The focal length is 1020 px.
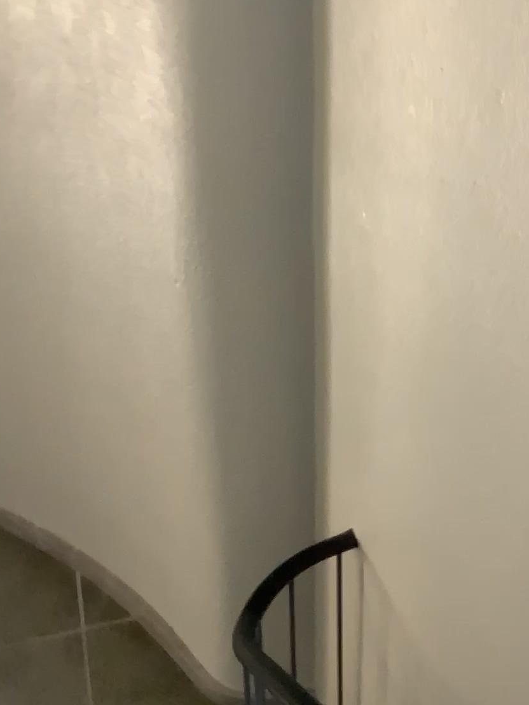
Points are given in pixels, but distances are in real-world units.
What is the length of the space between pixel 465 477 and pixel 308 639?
1.28m

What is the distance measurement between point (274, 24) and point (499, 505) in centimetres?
121

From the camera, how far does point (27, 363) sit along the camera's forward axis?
3.53m

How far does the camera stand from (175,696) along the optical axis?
3.23 meters

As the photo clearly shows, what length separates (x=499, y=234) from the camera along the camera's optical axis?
57.0 inches

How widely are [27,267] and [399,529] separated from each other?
170cm

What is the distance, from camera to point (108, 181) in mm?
2766

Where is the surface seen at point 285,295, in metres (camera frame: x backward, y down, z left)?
(-2.56, -0.14, -0.05)

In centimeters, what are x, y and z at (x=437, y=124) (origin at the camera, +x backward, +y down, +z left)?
(-163, -37, -28)

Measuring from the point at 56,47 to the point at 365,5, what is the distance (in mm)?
1158

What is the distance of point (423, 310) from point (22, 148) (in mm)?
1690

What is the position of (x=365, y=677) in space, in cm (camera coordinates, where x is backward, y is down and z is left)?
(-254, 80, -25)

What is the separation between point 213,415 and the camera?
2.72m

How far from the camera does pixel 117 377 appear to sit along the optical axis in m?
3.11

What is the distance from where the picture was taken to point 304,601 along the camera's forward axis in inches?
109

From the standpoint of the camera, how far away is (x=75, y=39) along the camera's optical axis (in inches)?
104

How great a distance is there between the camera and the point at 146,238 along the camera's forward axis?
271 centimetres
